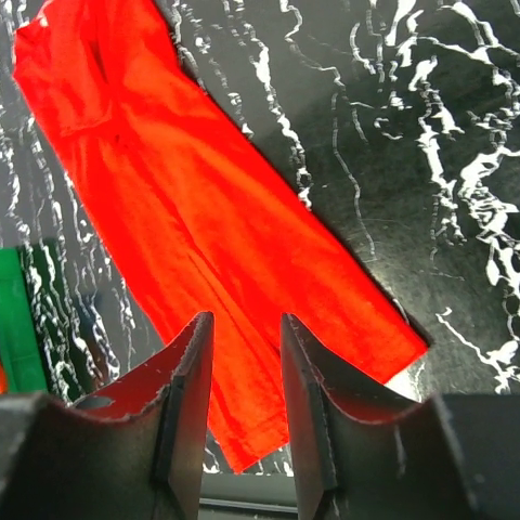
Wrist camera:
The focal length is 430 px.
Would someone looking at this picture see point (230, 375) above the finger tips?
no
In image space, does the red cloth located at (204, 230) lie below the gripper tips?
no
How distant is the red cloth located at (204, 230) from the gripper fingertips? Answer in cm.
roughly 26.5 cm
